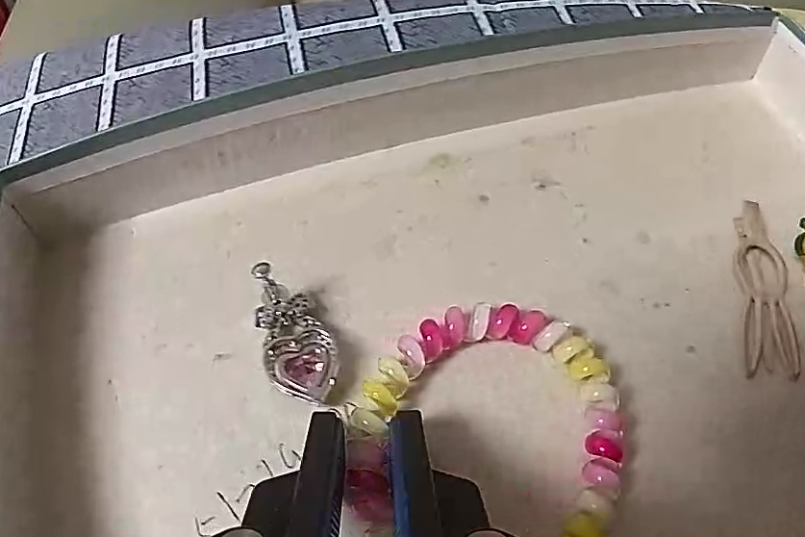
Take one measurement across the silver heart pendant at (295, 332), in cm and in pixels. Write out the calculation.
Actual size ≈ 1.6 cm
Endpoints: (264, 339), (327, 326)
Apparent size = sqrt((327 - 264)^2 + (339 - 326)^2) = 64 px
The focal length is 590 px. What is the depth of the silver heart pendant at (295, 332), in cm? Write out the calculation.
Distance from the camera = focal length * actual size / apparent size = 590 * 1.6 / 64 = 14.8 cm
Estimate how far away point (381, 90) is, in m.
0.17
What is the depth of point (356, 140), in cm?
17.8
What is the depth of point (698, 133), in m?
0.19
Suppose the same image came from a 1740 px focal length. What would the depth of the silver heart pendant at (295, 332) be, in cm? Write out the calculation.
Distance from the camera = focal length * actual size / apparent size = 1740 * 1.6 / 64 = 43.5 cm
